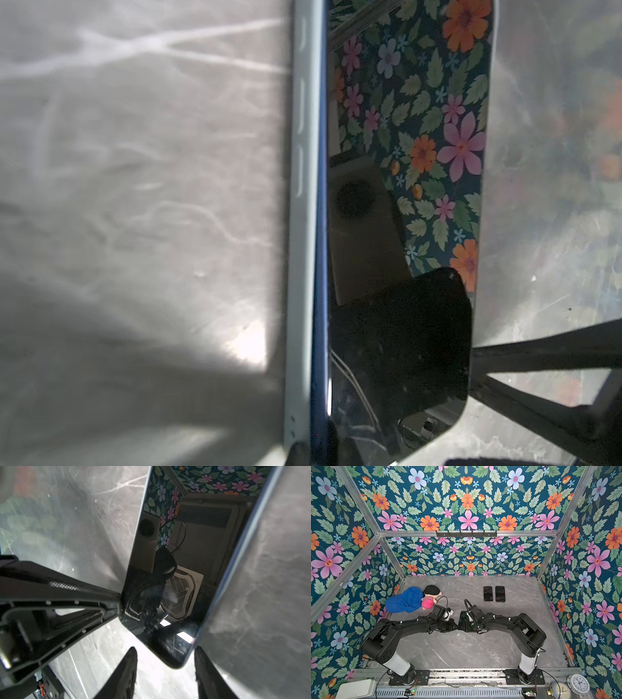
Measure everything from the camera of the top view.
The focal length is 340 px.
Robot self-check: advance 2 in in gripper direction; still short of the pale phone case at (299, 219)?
no
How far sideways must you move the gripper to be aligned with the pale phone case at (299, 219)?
left: 0.2 in
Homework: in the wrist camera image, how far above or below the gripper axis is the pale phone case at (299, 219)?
up: 2.3 in
